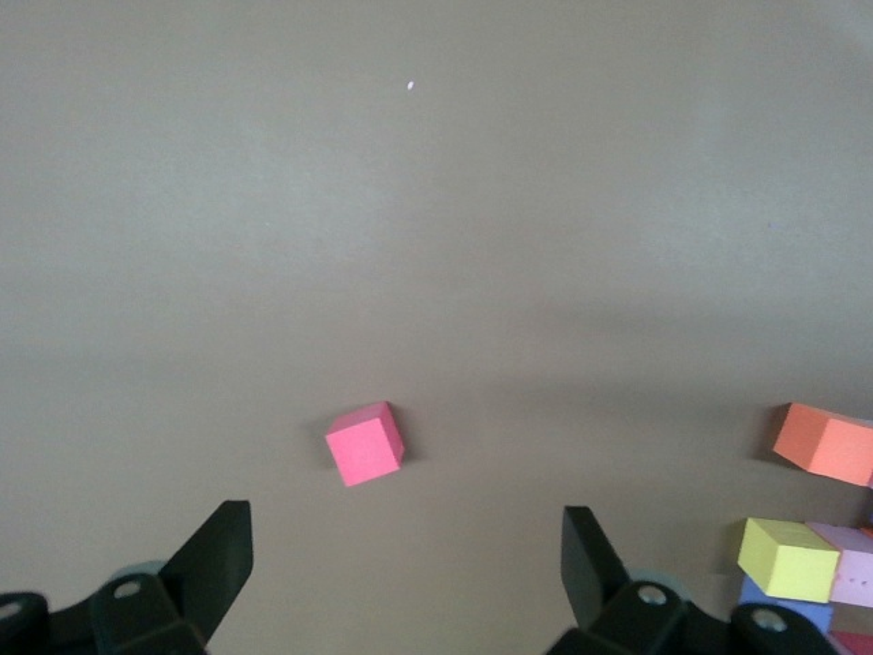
<question>Find: distance between gripper tips and the pale pink matte cube near [364, 442]. Answer in centimetres. Roughly is fine.</question>
<answer>38cm.</answer>
